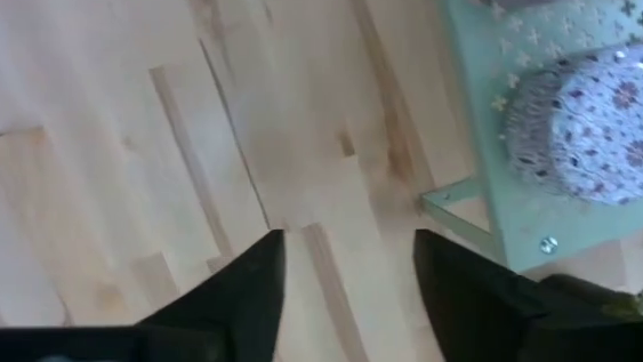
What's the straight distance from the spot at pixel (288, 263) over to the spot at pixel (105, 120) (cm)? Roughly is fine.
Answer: 18cm
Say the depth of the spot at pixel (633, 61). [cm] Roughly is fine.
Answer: 13cm
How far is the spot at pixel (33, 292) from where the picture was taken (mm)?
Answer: 293mm
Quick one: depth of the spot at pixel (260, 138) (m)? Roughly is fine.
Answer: 0.30m
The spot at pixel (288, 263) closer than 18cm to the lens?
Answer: no
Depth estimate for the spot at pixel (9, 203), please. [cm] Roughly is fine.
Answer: 28cm
